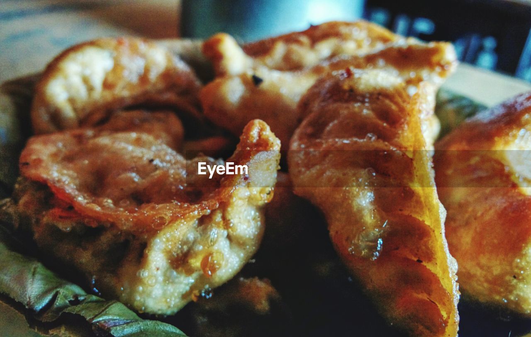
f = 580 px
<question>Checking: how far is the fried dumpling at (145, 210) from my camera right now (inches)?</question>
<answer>approximately 6.0 inches</answer>
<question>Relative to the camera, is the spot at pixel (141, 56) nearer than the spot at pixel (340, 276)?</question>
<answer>no</answer>
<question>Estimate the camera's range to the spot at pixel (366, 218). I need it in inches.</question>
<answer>approximately 6.0 inches</answer>
